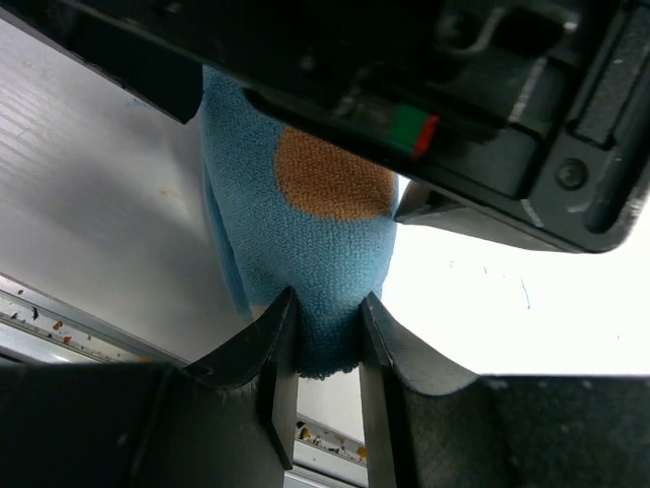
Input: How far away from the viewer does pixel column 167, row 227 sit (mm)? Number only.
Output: 163
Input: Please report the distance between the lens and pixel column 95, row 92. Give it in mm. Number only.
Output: 155
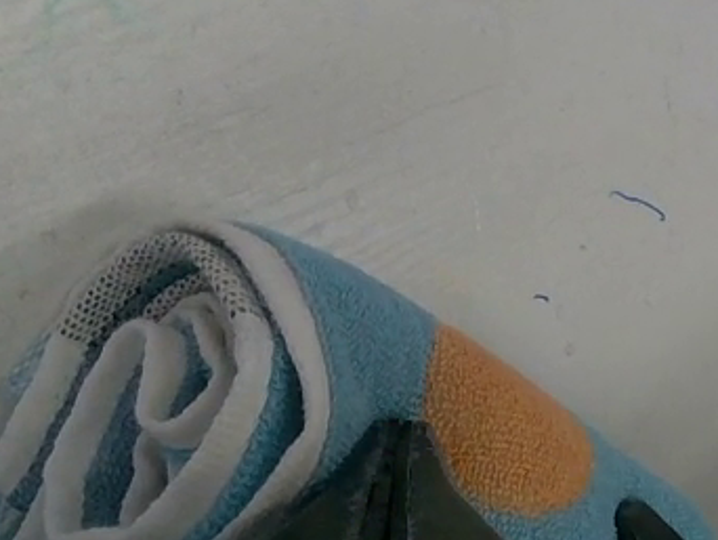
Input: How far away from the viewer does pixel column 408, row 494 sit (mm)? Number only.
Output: 105
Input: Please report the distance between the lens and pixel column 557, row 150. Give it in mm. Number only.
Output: 211
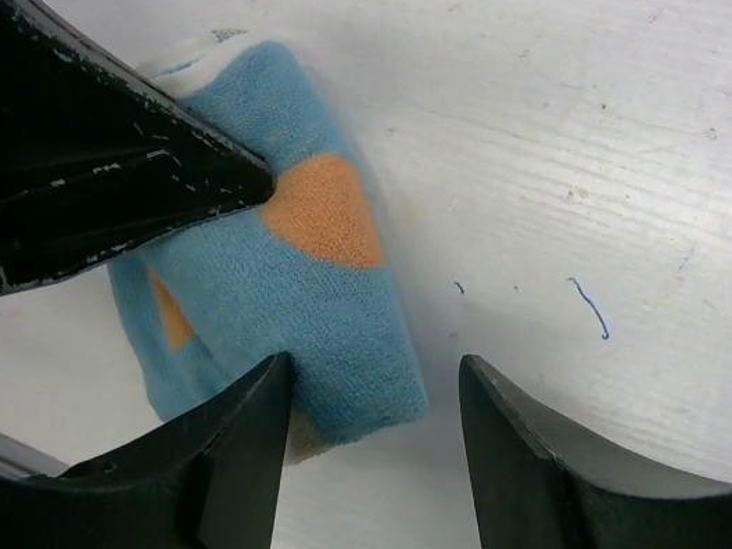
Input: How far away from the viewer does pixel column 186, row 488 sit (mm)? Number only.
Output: 69
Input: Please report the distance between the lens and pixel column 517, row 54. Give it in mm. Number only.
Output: 189
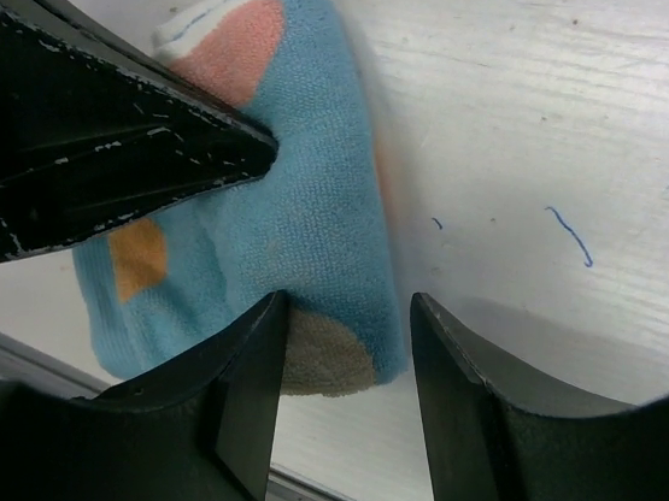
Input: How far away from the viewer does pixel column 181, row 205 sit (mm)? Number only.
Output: 181
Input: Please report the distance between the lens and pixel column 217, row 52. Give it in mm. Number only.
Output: 147
